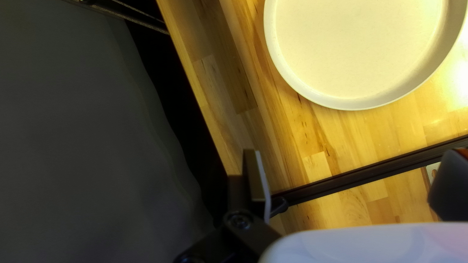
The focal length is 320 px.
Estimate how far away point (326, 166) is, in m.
0.490
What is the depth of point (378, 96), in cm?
44.2
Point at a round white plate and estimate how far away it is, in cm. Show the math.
Position in the image: (354, 49)
Edge pixels: (269, 53), (448, 53)
Size in the image = 448 - 269 = 179 px
Physical size: about 22.6 cm
Depth = focal length * physical size / size in the image = 320 * 22.6 / 179 = 40.4 cm
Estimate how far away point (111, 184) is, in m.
0.457
